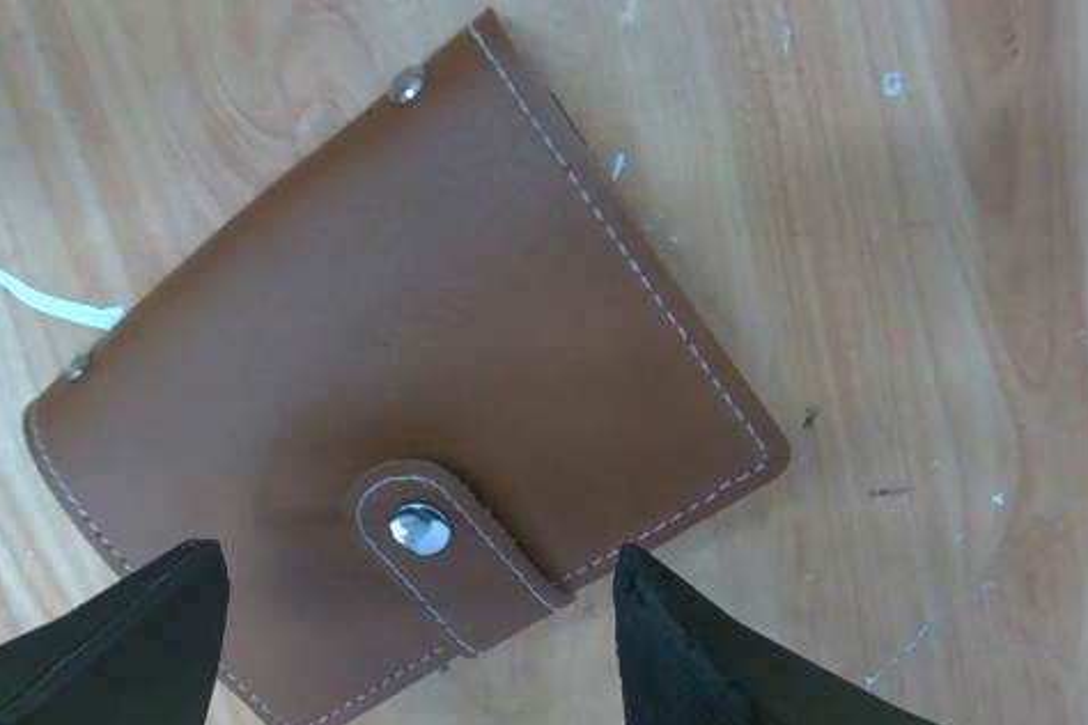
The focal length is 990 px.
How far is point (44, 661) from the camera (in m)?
0.094
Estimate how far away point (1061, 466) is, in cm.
15.7
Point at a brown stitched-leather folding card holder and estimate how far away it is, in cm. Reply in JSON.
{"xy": [418, 398], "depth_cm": 15.3}
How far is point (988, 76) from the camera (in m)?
0.139
